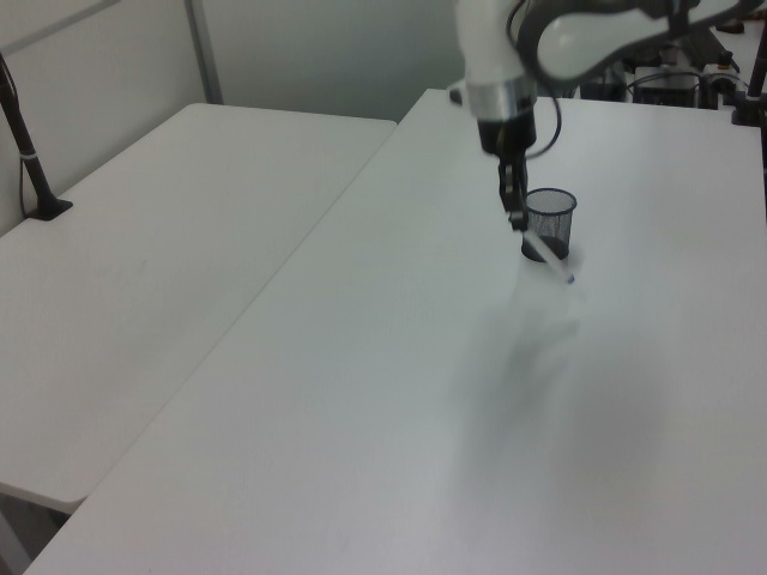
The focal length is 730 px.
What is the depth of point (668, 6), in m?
0.75
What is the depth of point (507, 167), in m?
0.97
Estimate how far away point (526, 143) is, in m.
0.95
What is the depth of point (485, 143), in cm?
96.7
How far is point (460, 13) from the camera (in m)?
0.87
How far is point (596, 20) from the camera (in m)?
0.76
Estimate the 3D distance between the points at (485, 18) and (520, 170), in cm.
21.4
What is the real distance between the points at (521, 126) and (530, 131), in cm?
1.8
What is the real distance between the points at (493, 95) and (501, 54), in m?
0.05
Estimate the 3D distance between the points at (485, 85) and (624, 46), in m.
0.18
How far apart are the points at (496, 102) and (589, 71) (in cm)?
14.4
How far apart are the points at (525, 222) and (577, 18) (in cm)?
33.2
